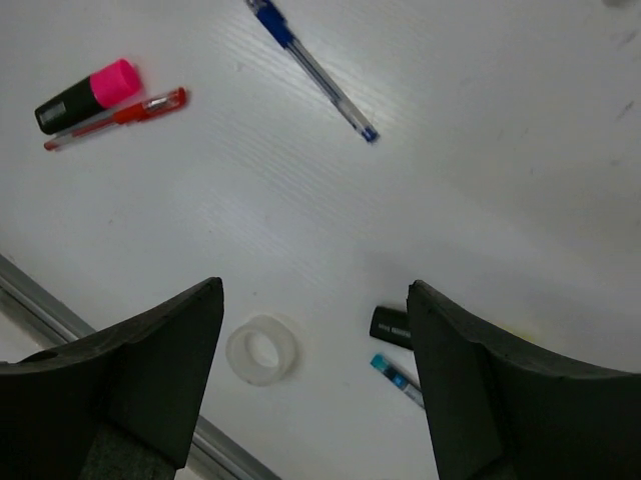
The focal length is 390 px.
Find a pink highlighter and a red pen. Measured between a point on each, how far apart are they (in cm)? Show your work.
Pink highlighter: pixel (116, 82), depth ≈ 29.0 cm
Red pen: pixel (158, 105), depth ≈ 29.4 cm
Offset across the image ≈ 3.4 cm
Depth offset = 29.4 − 29.0 = 0.4 cm
Total distance = √(offset across the image² + depth offset²) = √(3.4² + 0.4²) = 3.4 cm
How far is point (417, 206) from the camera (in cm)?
25.9
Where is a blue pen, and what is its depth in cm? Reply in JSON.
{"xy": [379, 362], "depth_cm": 28.5}
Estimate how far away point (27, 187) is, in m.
0.360
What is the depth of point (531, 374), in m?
0.062
